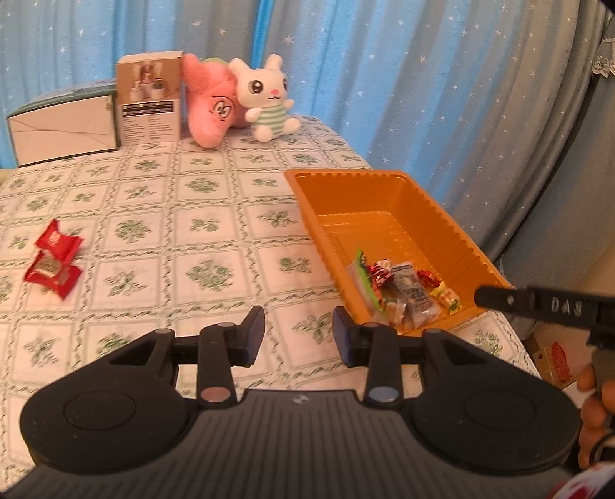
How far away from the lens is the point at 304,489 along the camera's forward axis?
0.035 metres

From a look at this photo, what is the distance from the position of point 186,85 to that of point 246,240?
15.31 inches

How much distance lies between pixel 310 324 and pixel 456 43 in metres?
0.929

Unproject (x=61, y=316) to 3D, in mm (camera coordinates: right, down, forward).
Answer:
(-262, 81, 227)

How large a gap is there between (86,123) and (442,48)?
0.955 m

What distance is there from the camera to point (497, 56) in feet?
2.145

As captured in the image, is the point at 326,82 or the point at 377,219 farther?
the point at 326,82

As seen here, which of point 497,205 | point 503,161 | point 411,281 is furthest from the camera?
point 497,205

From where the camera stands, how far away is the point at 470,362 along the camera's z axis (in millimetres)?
72

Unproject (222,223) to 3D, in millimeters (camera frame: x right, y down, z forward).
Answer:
(-105, -27, 382)

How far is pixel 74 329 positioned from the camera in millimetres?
224

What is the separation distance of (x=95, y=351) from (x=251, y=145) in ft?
1.587

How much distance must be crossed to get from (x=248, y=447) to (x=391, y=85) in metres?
0.962

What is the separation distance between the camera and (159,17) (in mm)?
550

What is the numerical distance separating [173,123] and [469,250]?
0.584 metres

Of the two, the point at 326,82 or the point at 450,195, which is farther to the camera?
the point at 450,195

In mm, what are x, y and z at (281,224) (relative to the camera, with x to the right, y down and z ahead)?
(-25, -25, 401)

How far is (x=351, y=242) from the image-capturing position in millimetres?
399

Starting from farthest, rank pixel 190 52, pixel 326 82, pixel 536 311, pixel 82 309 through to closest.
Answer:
pixel 326 82 > pixel 190 52 > pixel 82 309 > pixel 536 311

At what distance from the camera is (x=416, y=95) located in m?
0.765

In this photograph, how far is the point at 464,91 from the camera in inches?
30.59

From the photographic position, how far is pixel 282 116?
58.0cm

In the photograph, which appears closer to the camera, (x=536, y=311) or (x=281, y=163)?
(x=536, y=311)
